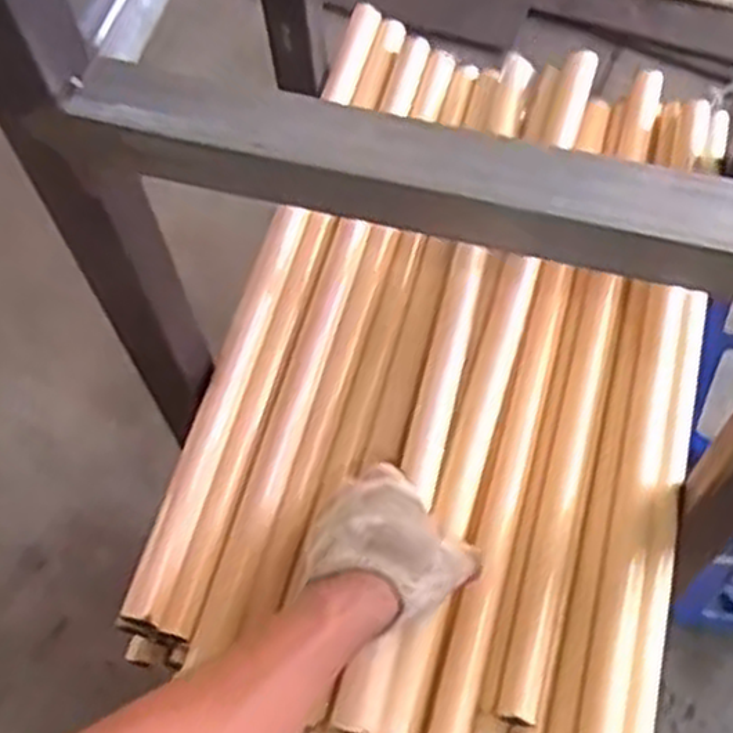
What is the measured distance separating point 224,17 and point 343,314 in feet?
3.855

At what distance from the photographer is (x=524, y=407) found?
783 millimetres

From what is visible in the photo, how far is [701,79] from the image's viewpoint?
175.9 cm

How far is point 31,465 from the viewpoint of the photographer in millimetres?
1575

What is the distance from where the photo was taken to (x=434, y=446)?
733 mm

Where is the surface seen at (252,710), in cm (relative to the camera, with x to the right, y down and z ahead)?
(-5.1, 15.7, 47.9)

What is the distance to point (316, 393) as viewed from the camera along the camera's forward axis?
78.2 cm

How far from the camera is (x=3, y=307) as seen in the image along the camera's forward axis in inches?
62.55

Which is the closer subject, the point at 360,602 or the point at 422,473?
the point at 360,602

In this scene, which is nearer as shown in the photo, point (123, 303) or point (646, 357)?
point (123, 303)

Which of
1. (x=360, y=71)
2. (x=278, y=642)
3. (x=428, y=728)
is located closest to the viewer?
(x=278, y=642)

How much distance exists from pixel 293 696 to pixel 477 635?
238mm

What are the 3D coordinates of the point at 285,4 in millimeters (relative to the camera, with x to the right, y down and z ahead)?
(-66, -294, 792)

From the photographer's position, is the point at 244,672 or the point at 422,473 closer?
the point at 244,672

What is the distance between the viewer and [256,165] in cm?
46.6

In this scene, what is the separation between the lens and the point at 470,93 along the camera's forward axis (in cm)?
90.5

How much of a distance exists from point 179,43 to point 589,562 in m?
1.397

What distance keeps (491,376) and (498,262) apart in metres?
0.097

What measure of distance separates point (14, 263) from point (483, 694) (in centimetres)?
114.1

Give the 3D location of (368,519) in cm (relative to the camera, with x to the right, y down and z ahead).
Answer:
(0.2, 9.1, 61.2)

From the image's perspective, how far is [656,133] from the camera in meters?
0.874

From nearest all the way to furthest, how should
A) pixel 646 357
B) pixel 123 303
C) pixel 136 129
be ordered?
1. pixel 136 129
2. pixel 123 303
3. pixel 646 357

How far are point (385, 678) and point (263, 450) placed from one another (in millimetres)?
190
